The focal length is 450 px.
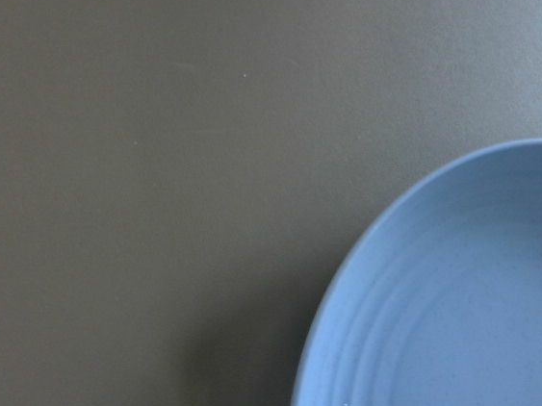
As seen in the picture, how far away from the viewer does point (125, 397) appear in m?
0.16

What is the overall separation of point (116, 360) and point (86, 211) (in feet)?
0.18

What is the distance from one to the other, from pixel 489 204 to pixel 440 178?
1.34 inches

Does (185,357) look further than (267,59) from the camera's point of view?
No

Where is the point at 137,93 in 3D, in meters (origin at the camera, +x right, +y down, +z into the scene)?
(-0.052, -0.042, 0.176)

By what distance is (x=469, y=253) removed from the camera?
18.2 centimetres

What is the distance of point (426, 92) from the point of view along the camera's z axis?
0.656ft

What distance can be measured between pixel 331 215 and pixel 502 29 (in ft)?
0.42

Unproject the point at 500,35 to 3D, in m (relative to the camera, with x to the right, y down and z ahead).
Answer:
(0.111, -0.081, 0.213)

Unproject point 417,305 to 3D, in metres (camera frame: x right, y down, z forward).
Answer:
(0.058, 0.041, 0.176)

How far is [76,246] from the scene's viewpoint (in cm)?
16.2

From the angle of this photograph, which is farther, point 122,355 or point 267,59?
point 267,59

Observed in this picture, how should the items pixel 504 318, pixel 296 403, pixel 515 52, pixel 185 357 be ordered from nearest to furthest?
pixel 296 403, pixel 185 357, pixel 504 318, pixel 515 52

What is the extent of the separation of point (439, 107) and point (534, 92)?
0.05m

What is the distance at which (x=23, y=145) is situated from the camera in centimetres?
16.5

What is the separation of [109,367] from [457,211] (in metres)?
0.14

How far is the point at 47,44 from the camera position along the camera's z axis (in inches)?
6.80

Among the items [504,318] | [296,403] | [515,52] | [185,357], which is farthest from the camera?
[515,52]

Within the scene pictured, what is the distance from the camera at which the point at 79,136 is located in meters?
0.17

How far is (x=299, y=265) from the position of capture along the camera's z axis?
0.577ft

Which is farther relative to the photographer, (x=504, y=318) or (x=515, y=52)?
(x=515, y=52)

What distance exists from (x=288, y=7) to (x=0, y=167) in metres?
0.13

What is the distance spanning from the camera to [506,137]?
204 millimetres
